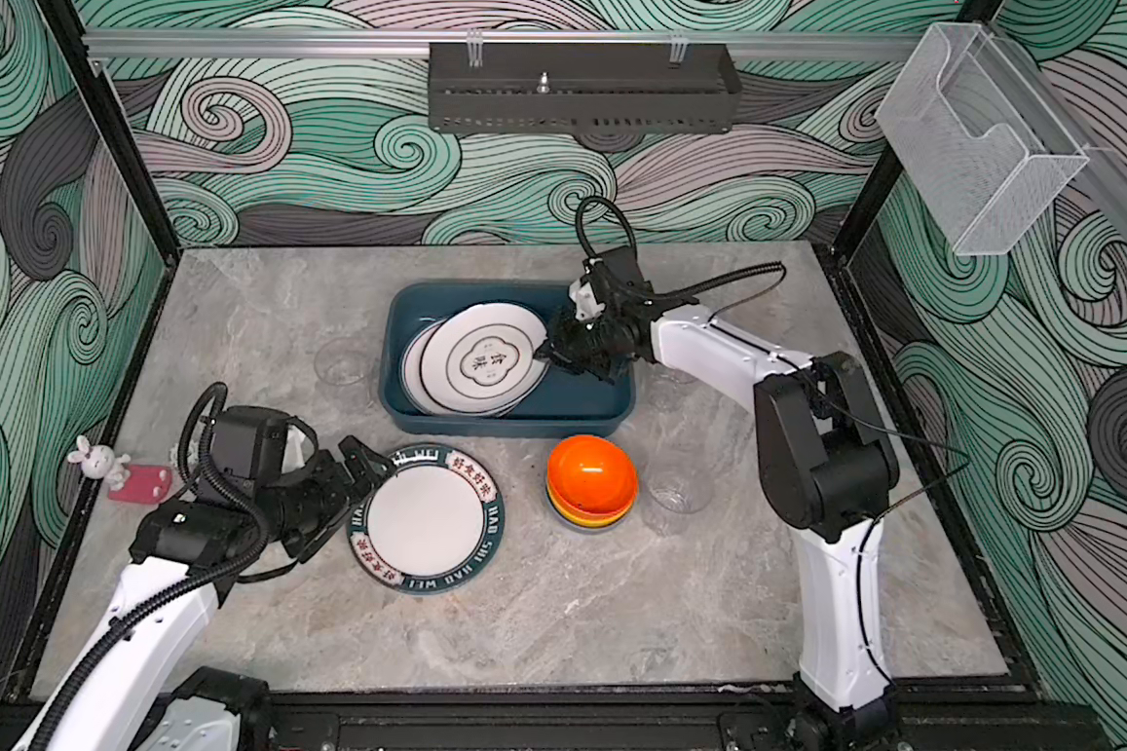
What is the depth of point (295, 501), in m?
0.673
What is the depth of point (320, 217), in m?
1.253
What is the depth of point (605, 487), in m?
0.884
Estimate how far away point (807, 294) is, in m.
1.199
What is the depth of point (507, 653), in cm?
82.1
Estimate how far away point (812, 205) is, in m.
1.241
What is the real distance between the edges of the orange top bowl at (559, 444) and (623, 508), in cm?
10.9
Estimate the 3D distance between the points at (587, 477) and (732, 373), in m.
0.321
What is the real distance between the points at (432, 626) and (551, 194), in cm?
71.3
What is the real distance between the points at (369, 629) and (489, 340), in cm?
42.6
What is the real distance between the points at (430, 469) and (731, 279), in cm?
47.1
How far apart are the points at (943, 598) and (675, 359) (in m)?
0.487
